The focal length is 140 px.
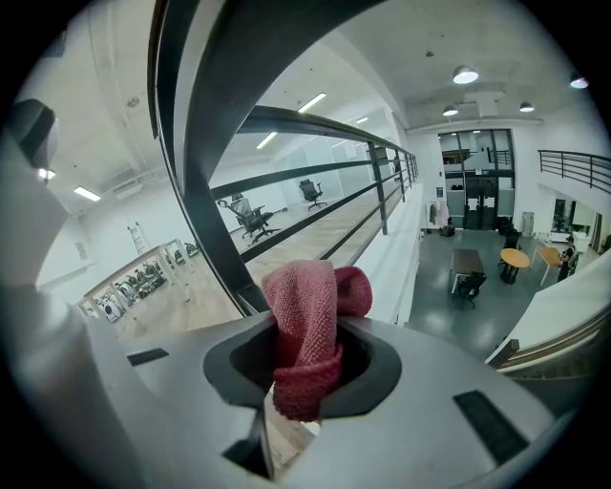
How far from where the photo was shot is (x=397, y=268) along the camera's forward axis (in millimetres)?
842

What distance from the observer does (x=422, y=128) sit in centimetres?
405.5

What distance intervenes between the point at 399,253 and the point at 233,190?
44.08 inches

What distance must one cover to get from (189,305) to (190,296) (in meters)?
0.246

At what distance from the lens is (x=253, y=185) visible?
15.07 inches

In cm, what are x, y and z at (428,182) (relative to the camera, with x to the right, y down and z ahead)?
(556.2, -260.1, 514.7)

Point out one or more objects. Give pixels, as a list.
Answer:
- open atrium (496, 257)
- bunched red cloth (304, 321)
- railing (215, 115)

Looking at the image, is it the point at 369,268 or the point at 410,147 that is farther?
the point at 410,147

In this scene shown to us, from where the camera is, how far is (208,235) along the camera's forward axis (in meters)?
0.302

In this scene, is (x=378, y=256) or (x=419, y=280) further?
(x=419, y=280)

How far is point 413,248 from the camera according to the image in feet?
3.226

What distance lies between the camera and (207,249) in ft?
0.990

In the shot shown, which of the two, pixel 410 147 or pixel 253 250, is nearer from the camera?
pixel 253 250

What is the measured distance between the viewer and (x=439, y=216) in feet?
17.048

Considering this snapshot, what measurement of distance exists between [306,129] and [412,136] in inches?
292.95

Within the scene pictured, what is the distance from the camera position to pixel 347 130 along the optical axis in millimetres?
712

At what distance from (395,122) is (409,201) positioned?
2.980m

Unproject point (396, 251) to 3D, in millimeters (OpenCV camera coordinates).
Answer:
(700, 91, 1006)
